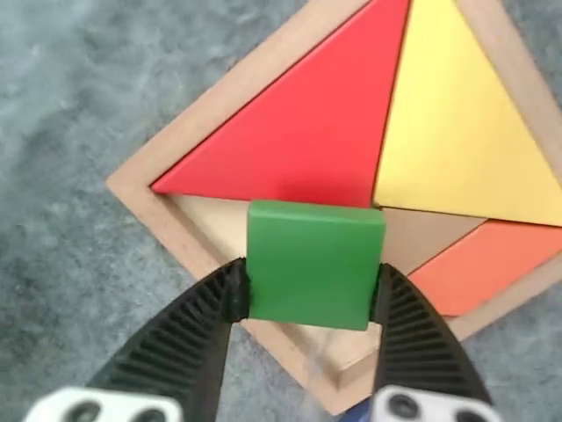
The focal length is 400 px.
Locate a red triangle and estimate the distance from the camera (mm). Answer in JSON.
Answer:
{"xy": [299, 141], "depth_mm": 121}

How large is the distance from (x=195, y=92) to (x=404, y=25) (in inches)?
2.54

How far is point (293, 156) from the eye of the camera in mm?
123

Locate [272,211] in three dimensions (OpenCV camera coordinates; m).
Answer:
(-0.001, 0.001, 0.110)

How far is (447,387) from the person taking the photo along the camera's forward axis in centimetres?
8.0

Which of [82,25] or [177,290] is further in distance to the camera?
[177,290]

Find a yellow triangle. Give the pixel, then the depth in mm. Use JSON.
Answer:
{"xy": [448, 132], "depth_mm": 121}

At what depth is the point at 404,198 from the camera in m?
0.127

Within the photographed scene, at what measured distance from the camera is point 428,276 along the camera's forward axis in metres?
0.134

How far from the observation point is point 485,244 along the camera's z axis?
13.1 cm

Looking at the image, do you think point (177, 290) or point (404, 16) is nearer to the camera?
point (404, 16)

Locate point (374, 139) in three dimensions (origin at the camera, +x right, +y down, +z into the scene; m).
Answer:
(0.030, -0.020, 0.120)

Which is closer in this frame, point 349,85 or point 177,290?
point 349,85

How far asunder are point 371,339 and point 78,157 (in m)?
0.123

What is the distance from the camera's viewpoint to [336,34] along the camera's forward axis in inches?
4.42

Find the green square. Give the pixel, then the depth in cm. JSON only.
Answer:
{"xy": [315, 265], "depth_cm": 11.4}

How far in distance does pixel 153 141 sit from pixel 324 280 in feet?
0.219

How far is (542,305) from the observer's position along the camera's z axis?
151mm

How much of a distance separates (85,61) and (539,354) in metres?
0.196

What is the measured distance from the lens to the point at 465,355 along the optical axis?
0.289ft
